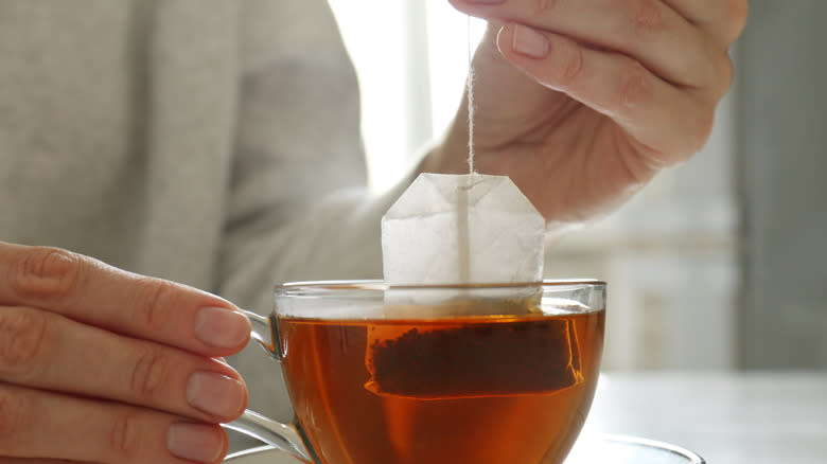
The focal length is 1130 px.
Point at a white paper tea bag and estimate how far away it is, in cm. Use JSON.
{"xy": [464, 254], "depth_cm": 33.2}
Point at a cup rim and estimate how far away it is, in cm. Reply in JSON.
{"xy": [453, 285], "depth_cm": 29.9}
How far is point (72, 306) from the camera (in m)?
0.35
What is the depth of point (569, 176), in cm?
48.9
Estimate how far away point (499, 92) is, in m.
0.45
